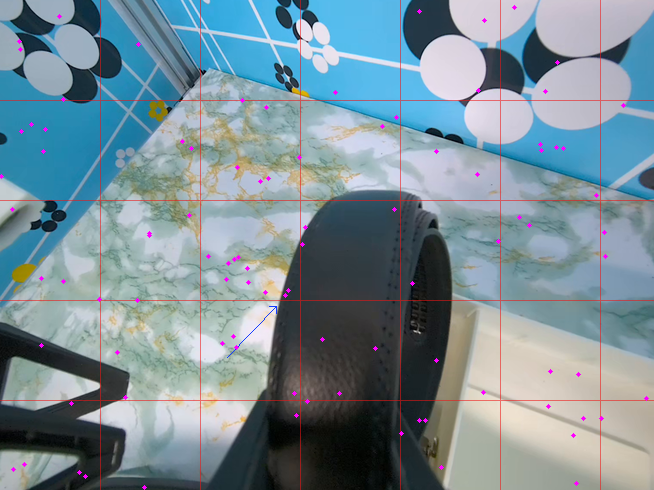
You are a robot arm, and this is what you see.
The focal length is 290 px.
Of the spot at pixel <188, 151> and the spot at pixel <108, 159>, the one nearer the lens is the spot at pixel <188, 151>.
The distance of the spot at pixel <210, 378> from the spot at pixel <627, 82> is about 0.387 meters.
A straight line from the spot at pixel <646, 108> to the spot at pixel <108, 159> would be 0.630 meters long.
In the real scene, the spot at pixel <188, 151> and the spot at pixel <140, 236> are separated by 0.122 meters, point to point.
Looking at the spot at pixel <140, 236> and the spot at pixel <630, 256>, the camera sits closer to the spot at pixel <630, 256>.
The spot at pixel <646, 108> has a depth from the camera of 0.212 meters.
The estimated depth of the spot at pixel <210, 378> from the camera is 0.260 meters.
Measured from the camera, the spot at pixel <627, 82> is 0.207 meters away.
